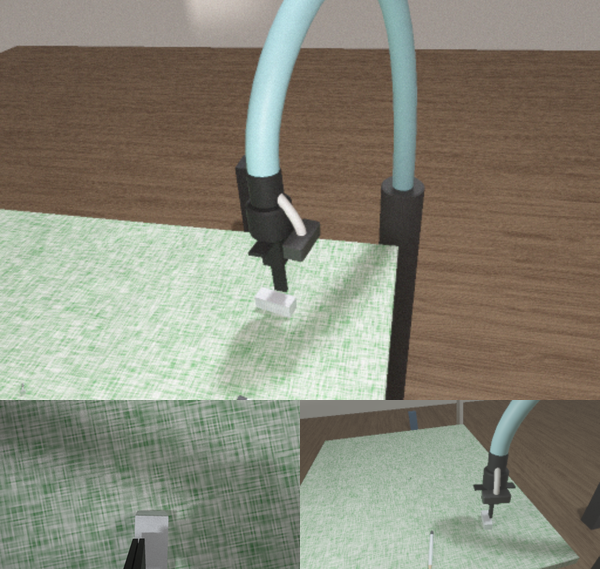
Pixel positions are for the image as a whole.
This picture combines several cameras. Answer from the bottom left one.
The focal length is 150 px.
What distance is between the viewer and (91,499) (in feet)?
0.44

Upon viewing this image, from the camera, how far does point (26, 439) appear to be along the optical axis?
13.3cm

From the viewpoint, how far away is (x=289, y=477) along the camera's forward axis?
0.442 ft

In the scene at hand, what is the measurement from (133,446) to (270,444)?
0.12 m

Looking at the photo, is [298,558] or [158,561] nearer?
[158,561]

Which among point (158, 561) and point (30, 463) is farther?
point (30, 463)

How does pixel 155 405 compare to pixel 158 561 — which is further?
pixel 155 405

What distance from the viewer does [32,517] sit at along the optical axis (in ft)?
0.43

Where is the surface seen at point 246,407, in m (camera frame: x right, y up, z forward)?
(0.086, 0.068, 0.135)

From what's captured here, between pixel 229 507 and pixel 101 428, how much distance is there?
5.21 inches

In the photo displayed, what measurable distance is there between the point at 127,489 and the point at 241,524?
10.5 cm

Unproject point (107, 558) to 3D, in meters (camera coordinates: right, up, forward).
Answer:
(-0.037, -0.064, 0.133)

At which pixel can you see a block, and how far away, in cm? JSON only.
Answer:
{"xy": [153, 537], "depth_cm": 11.1}

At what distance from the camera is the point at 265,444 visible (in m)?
0.14

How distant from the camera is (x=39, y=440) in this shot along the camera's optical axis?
133mm

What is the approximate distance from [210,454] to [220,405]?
0.147ft

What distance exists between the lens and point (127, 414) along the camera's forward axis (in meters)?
0.13

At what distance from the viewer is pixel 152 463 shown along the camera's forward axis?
13.4 cm
